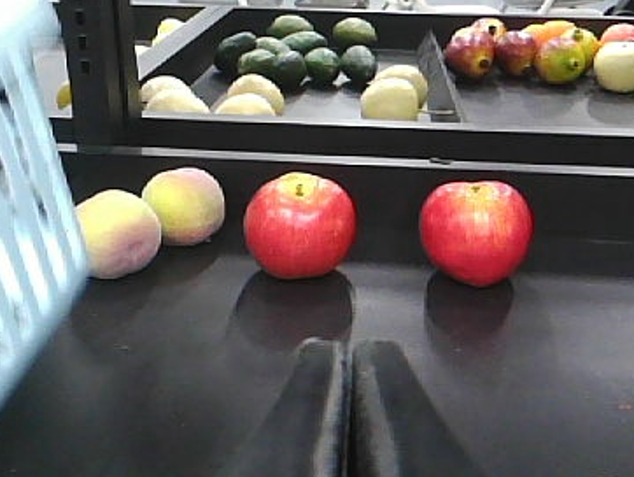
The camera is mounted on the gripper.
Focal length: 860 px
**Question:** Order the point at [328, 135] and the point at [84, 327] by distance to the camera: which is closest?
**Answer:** Pretty sure it's the point at [84, 327].

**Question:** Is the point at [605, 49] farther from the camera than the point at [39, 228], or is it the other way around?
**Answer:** Farther: the point at [605, 49]

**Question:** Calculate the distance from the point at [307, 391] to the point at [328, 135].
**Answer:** 855 mm or so.

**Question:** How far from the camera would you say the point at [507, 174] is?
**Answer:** 823 mm.

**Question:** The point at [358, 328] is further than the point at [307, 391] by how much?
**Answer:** Depth difference is 593 mm.

